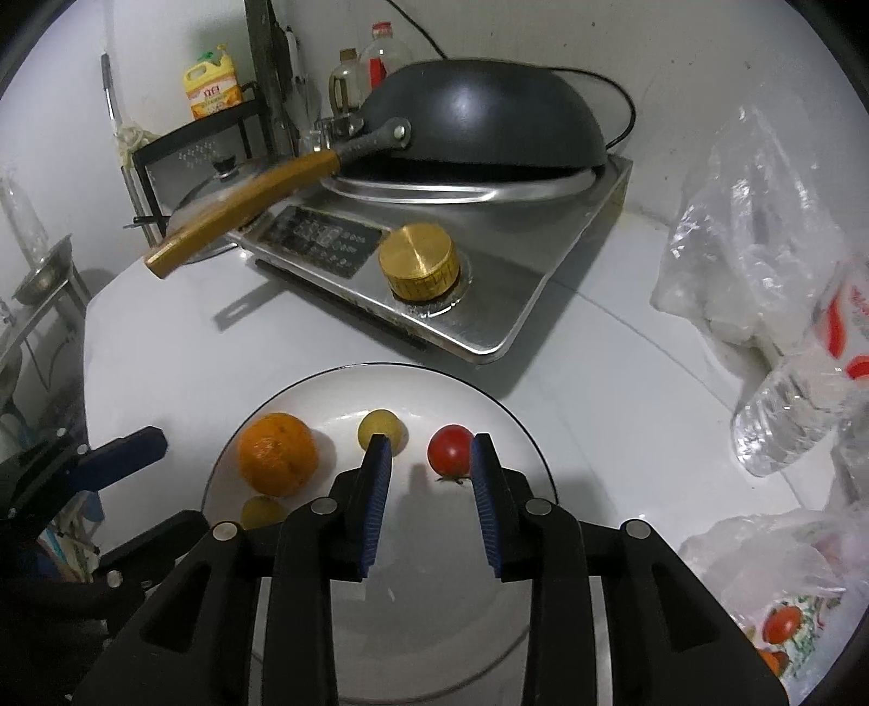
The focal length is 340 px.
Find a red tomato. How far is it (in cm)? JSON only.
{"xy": [449, 451], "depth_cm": 15.4}
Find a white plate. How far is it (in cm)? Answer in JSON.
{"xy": [489, 625], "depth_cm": 10.7}
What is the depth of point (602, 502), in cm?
15.7
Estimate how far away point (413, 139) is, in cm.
24.3
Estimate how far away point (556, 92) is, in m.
0.234
